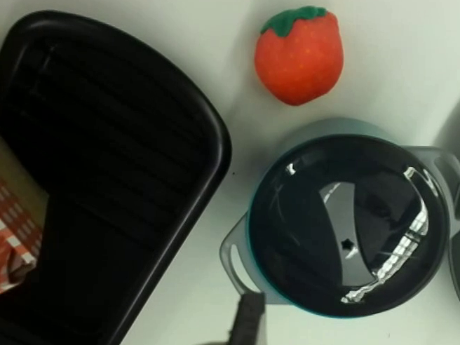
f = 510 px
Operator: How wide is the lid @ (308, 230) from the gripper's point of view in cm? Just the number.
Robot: 11.1
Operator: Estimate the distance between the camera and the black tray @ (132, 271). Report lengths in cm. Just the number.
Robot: 40.0
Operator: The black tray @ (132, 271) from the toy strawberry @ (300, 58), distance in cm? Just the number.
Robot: 21.1
